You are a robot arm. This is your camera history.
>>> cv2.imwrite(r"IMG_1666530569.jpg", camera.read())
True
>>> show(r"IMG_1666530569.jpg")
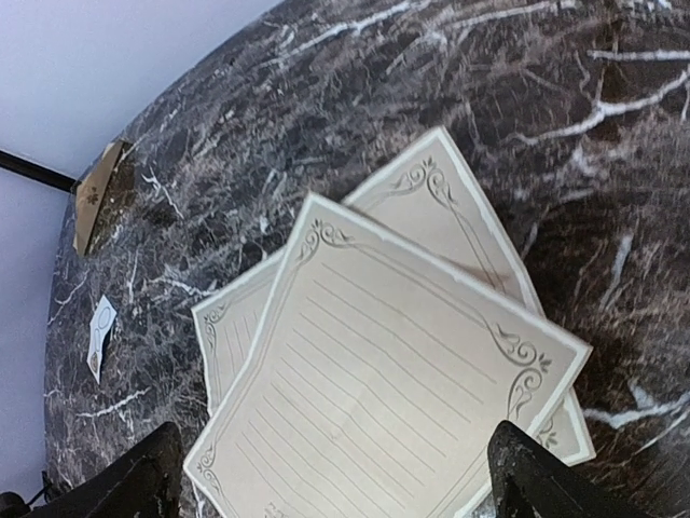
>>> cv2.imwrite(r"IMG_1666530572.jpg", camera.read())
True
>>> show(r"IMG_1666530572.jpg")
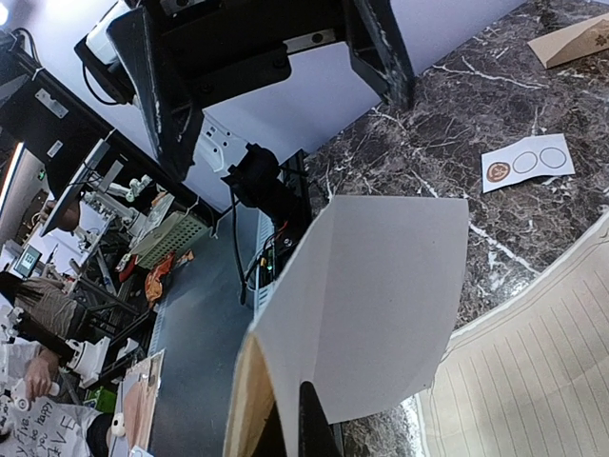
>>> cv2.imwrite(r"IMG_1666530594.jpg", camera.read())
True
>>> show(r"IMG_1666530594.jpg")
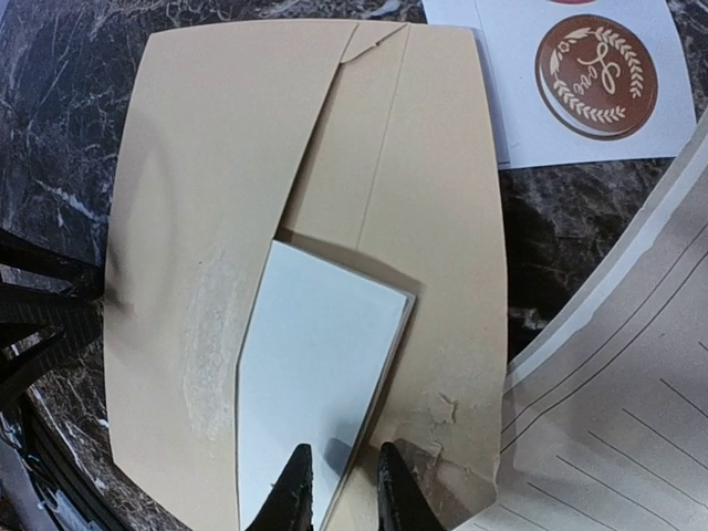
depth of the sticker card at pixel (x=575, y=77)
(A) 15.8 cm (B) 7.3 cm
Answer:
(B)
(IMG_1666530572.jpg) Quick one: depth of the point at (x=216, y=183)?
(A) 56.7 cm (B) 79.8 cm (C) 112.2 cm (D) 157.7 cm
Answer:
(B)
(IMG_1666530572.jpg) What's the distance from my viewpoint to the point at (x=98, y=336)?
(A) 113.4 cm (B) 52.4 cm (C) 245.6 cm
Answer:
(C)
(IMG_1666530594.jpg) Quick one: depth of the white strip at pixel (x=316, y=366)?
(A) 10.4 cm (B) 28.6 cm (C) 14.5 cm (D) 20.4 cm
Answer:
(A)
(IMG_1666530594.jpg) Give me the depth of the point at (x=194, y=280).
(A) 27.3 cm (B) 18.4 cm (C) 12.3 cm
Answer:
(C)
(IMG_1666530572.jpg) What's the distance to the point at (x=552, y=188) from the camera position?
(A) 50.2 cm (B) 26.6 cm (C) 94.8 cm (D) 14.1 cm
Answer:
(B)
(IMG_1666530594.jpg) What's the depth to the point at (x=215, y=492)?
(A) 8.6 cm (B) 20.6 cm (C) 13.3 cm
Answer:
(C)
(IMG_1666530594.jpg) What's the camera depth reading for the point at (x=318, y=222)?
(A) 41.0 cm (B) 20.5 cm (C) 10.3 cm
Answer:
(C)
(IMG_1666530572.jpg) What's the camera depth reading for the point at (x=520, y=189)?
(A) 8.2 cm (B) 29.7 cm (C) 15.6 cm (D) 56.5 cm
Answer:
(B)
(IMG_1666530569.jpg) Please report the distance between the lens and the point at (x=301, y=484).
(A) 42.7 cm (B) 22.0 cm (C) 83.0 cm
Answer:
(B)
